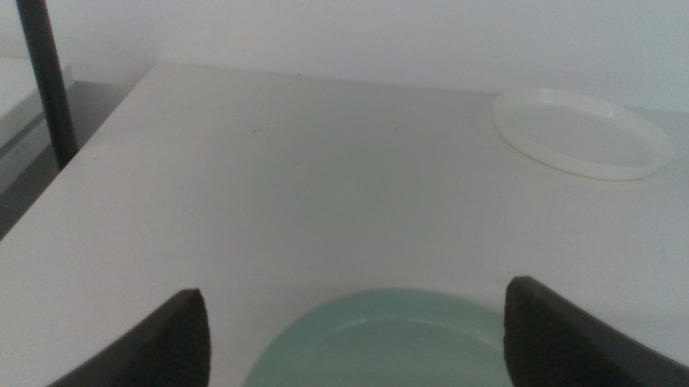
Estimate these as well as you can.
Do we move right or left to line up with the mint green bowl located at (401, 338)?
right
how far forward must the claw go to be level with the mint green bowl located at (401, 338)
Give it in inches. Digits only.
5.6
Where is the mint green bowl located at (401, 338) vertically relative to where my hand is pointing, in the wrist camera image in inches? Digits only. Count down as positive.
4.5
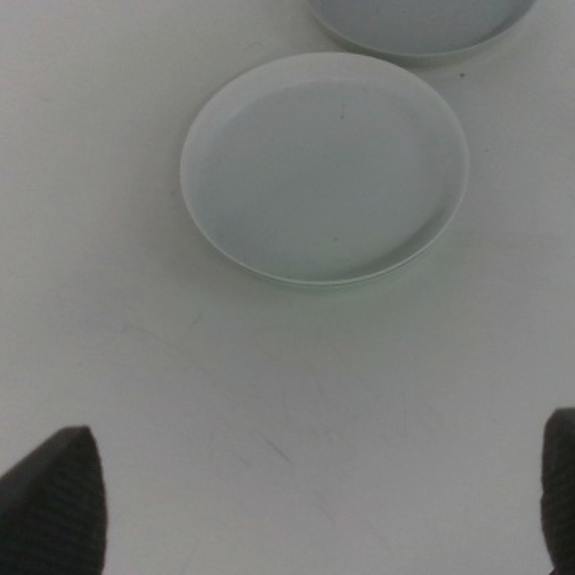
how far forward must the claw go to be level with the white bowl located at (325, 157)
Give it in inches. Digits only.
16.0
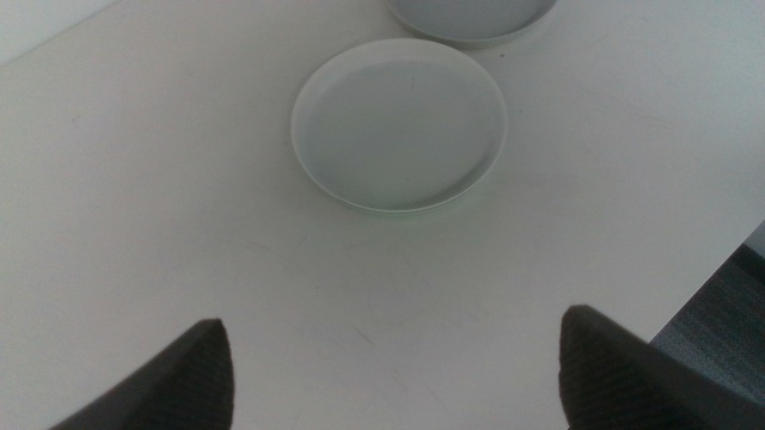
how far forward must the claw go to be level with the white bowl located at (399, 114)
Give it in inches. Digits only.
16.0
